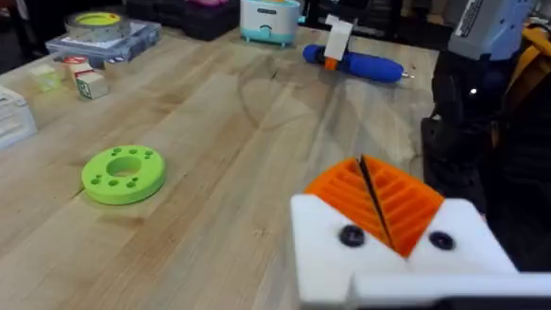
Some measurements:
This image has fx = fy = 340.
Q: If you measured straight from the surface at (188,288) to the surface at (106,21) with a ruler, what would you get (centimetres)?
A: 60.5
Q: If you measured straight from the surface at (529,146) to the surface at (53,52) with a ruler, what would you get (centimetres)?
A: 132.7
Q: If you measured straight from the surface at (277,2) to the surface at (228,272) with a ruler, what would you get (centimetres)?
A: 62.4
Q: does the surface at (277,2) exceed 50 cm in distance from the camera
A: yes
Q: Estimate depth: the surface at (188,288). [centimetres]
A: 30.4
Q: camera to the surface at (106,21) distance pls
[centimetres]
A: 68.9
